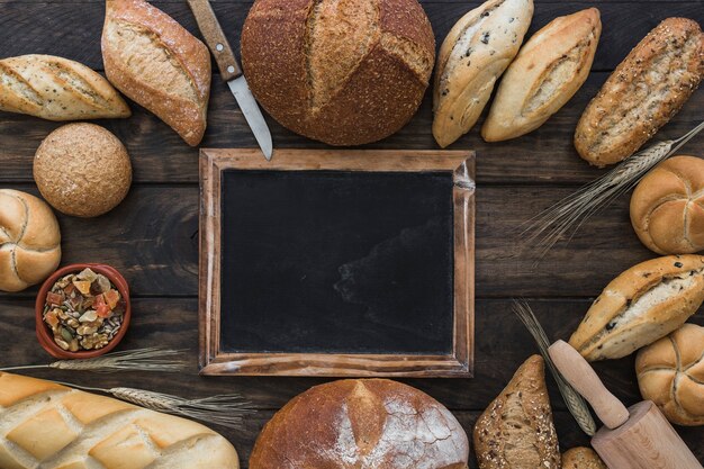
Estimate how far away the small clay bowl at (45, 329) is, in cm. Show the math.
Edges: (34, 308), (132, 308)
True size ~ 10.1 cm
Apparent size = 132 - 34 = 98 px
Focal length ~ 920 px
Depth = focal length * true size / apparent size = 920 * 10.1 / 98 = 94.8 cm
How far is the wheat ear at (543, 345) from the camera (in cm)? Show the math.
Edges: (517, 299), (593, 435)
True size ~ 16.5 cm
Apparent size = sqrt((593 - 517)**2 + (435 - 299)**2) = 156 px
Depth = focal length * true size / apparent size = 920 * 16.5 / 156 = 97.3 cm
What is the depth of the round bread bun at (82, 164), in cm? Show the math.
Edges: (32, 169), (132, 169)
True size ~ 10.3 cm
Apparent size = 132 - 32 = 100 px
Depth = focal length * true size / apparent size = 920 * 10.3 / 100 = 94.8 cm
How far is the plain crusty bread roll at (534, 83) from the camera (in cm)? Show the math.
Edges: (597, 9), (486, 142)
True size ~ 17.7 cm
Apparent size = sqrt((597 - 486)**2 + (142 - 9)**2) = 173 px
Depth = focal length * true size / apparent size = 920 * 17.7 / 173 = 94.1 cm
